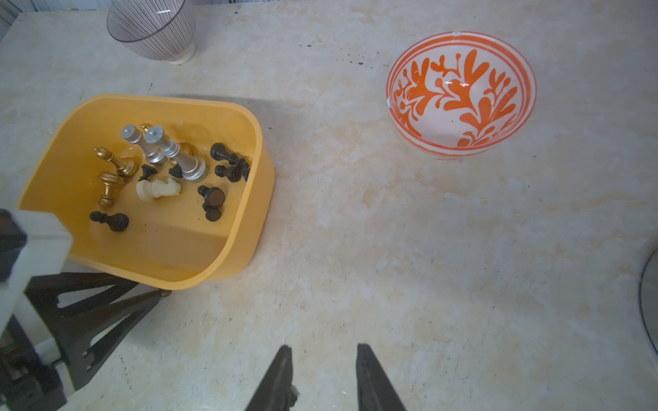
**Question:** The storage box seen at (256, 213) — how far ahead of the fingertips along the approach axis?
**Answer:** About 0.130 metres.

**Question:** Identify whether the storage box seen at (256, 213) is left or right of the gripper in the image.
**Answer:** Left.

